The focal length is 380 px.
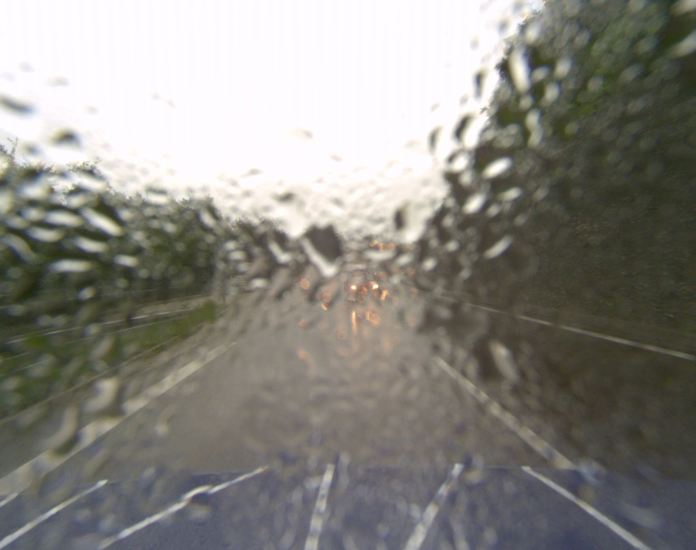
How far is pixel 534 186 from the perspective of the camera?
1710cm

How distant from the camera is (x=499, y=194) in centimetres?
2117

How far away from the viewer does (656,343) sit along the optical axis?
794 cm

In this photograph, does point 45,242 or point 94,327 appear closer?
point 94,327

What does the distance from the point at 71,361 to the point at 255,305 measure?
13546mm

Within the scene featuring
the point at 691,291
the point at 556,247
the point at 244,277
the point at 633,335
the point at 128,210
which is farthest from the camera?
the point at 128,210

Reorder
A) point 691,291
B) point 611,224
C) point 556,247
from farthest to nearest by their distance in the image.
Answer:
point 556,247 → point 611,224 → point 691,291

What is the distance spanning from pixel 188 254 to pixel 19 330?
27.8m

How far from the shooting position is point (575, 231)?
13011 millimetres

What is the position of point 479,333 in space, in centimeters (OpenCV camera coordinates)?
(336, 152, 1002)

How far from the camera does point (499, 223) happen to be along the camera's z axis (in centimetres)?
2010

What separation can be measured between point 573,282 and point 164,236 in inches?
1339

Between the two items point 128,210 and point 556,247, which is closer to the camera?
point 556,247

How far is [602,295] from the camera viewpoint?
10815 millimetres

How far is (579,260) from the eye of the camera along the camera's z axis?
1223 centimetres

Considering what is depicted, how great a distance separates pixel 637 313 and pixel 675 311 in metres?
0.97

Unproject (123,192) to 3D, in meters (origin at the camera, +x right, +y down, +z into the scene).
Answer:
(-26.35, -9.63, 43.30)

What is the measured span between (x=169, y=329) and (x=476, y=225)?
755 inches

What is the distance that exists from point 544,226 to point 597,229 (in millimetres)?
3327

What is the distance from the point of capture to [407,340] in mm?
9112

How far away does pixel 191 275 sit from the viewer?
35686 millimetres

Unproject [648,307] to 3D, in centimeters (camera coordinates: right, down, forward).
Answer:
(694, 75, 918)

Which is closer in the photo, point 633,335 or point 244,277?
point 633,335
